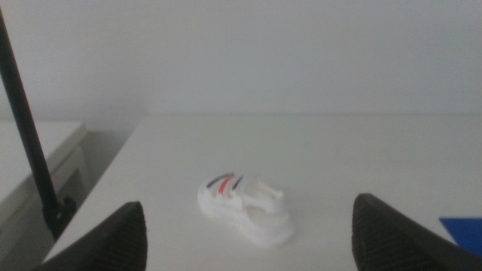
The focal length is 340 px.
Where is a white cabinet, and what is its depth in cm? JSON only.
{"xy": [13, 164], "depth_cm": 50.8}
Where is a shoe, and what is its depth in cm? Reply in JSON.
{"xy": [246, 209], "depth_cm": 36.1}
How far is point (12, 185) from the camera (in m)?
0.46
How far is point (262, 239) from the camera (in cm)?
34.6
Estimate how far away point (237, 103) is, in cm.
64.6
